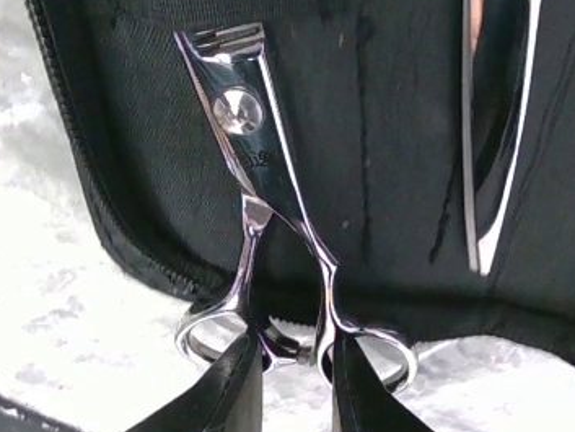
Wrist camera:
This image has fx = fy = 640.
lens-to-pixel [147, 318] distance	165 millimetres
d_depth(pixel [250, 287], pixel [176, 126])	21 millimetres
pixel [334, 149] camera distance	126 millimetres
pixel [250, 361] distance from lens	123 millimetres
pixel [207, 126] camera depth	125 millimetres
